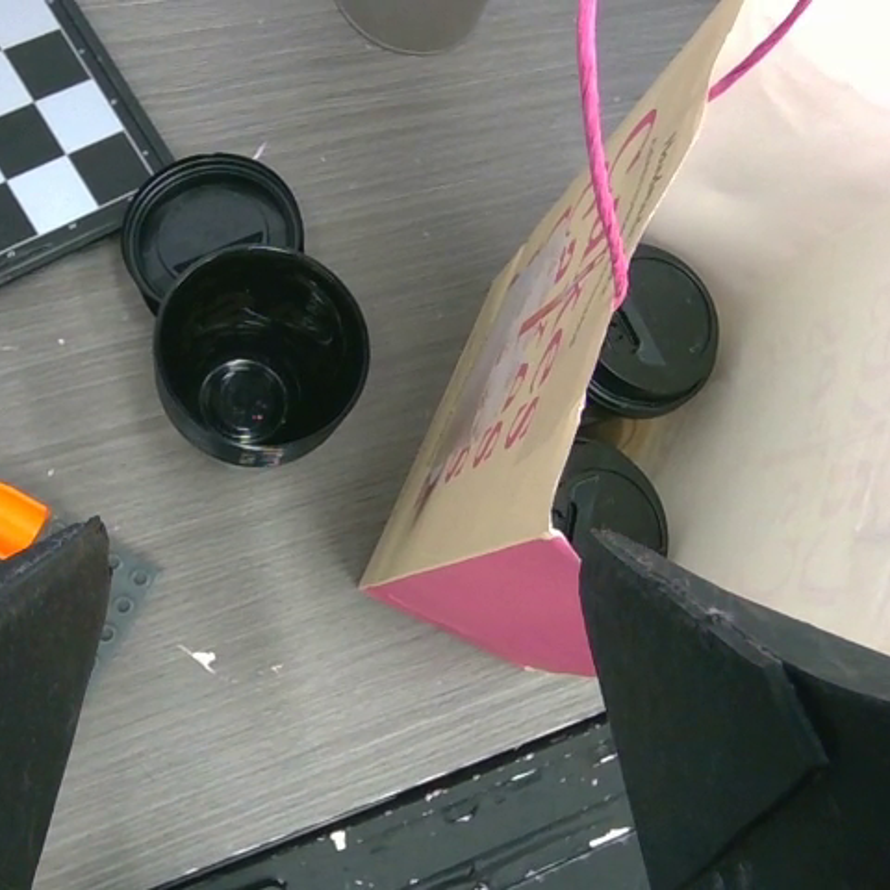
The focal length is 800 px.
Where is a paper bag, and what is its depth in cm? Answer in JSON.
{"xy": [855, 190], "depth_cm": 31.4}
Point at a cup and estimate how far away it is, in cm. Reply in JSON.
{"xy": [260, 329], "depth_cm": 39.9}
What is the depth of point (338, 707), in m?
0.43
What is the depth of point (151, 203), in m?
0.41
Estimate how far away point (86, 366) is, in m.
0.44
